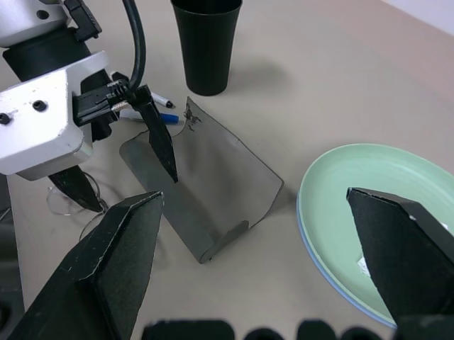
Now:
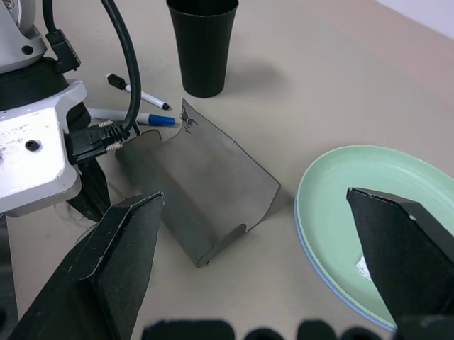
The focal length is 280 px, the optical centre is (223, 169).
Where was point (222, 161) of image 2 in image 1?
[225, 158]
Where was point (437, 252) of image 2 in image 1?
on the gripper
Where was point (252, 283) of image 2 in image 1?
[253, 279]
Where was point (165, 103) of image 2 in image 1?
[169, 101]
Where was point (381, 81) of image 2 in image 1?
[385, 79]
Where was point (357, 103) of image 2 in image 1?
[360, 102]
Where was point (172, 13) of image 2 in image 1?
[176, 11]
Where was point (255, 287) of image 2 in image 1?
[257, 283]
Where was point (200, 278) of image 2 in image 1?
[202, 273]
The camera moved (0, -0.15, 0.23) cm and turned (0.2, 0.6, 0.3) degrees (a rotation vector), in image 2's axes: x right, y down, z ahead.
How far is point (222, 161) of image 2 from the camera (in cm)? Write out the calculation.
Match in image 1: (225, 158)
Lens distortion: small
Corrected for the turn = (225, 158) rotated by (-0.2, -0.6, -0.3) degrees = (222, 159)
Shift in y = 159 − 161 = -2 px, too small to triangulate
Depth ≈ 30.0 cm
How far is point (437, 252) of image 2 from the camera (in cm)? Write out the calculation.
Match in image 1: it moves with the camera, so can't triangulate
Depth ≈ 6.3 cm
